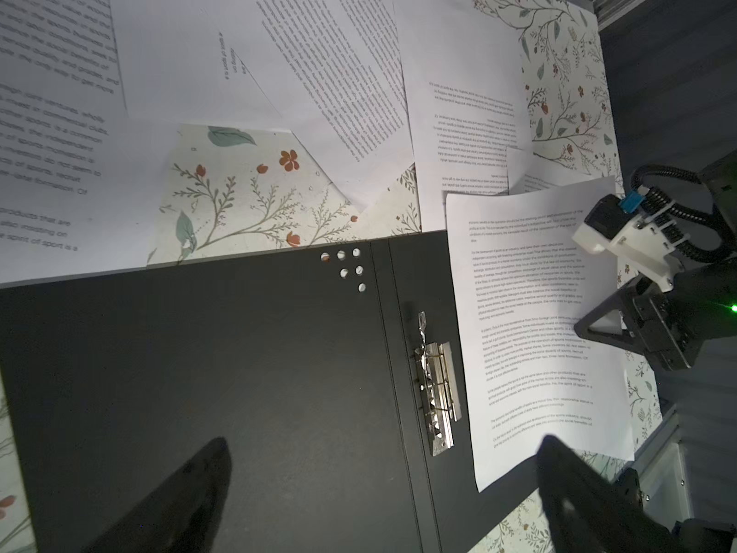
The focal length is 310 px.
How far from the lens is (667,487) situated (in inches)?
21.36

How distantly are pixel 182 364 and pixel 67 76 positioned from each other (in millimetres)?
178

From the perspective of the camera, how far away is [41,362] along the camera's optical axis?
7.12 inches

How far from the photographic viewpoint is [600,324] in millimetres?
331

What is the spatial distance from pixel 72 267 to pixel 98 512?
5.27 inches

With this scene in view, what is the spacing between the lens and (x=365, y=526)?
264 mm

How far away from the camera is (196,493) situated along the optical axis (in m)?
0.080

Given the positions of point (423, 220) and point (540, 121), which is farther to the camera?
point (540, 121)

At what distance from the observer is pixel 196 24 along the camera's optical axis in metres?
0.231

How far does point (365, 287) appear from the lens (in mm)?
279

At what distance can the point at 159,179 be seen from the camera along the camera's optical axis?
0.700ft

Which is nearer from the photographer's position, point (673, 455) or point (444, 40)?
point (444, 40)

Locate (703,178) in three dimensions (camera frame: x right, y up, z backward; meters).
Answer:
(0.260, 0.071, -0.228)

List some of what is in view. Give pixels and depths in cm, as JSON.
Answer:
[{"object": "folder", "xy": [203, 358], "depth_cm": 21.7}, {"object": "files", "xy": [529, 335], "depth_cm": 38.4}]

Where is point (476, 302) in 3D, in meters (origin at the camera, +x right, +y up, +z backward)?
(0.122, -0.028, -0.344)

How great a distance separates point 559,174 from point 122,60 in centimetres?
49.6

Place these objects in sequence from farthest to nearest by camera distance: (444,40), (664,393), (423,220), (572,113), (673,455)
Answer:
1. (664,393)
2. (673,455)
3. (572,113)
4. (444,40)
5. (423,220)

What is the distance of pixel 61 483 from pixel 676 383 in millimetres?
883
